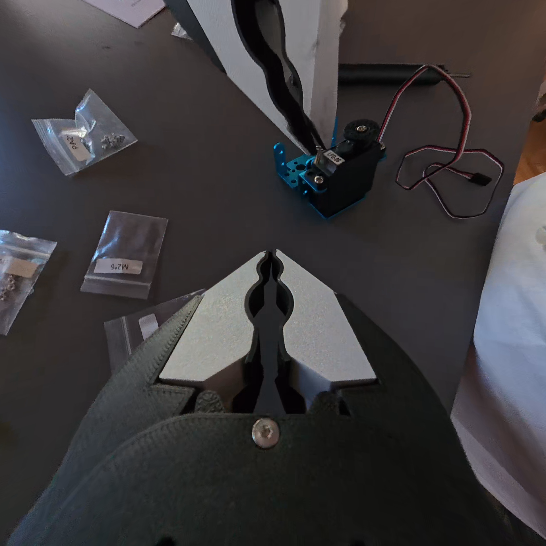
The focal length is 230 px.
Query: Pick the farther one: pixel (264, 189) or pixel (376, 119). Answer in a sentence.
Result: Between pixel (264, 189) and pixel (376, 119), the object deeper in the scene is pixel (376, 119).
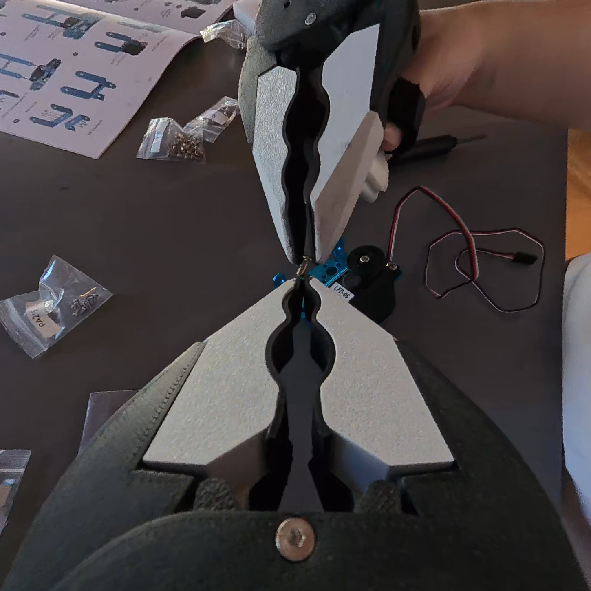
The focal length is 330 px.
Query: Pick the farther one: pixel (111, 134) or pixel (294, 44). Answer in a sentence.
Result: Between pixel (111, 134) and pixel (294, 44), the object deeper in the scene is pixel (111, 134).
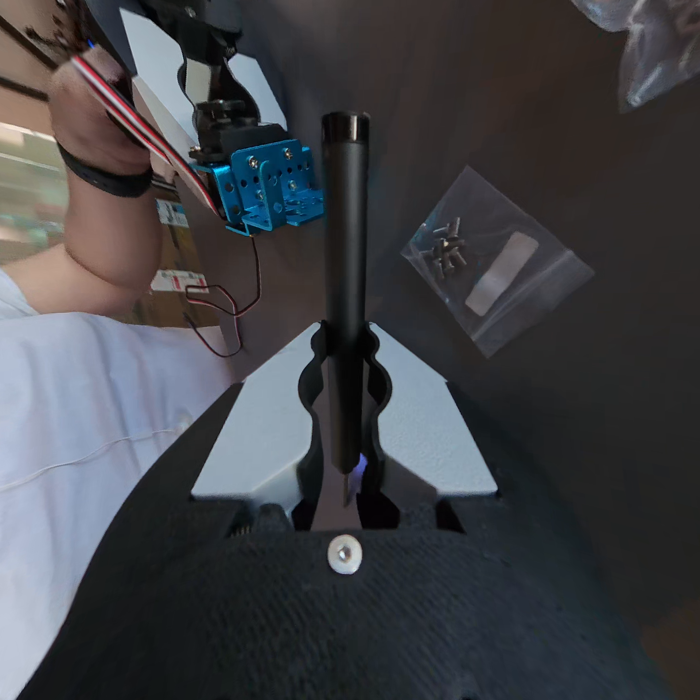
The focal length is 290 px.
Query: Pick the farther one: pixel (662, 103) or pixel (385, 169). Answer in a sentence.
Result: Between pixel (662, 103) and pixel (385, 169), the object deeper in the scene is pixel (385, 169).
